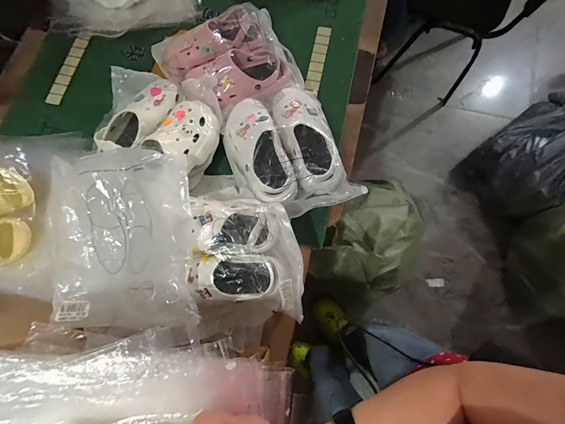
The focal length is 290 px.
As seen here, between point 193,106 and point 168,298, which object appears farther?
point 193,106

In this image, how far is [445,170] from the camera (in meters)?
1.54

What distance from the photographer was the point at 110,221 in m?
0.60

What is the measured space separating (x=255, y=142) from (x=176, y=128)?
0.18 m

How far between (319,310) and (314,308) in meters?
0.03

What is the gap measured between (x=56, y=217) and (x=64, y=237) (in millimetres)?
46

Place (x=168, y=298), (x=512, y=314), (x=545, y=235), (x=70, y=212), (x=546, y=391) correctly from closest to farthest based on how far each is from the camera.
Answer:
(x=546, y=391), (x=168, y=298), (x=70, y=212), (x=545, y=235), (x=512, y=314)

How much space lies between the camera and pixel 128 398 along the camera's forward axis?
1.122 feet

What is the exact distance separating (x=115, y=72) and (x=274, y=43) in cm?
40.9

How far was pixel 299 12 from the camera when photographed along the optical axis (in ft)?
2.89

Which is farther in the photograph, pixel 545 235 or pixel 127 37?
pixel 545 235

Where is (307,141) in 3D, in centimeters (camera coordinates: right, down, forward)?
(5.4, -15.3, 61.9)

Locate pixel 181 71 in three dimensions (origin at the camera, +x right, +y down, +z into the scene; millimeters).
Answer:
(-253, -353, 723)

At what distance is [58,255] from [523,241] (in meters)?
1.66

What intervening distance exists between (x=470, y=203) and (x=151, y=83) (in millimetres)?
1601

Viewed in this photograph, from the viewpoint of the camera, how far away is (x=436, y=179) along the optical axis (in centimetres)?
154.9

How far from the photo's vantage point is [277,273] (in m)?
0.59

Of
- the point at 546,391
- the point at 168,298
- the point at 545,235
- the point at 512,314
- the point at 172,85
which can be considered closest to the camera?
the point at 546,391

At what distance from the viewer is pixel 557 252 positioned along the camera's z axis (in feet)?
3.78

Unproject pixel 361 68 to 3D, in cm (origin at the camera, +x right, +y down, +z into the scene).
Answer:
(21.9, -39.7, 79.6)

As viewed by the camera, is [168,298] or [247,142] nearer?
[168,298]

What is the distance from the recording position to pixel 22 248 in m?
0.66

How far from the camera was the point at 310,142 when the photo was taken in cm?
62.1
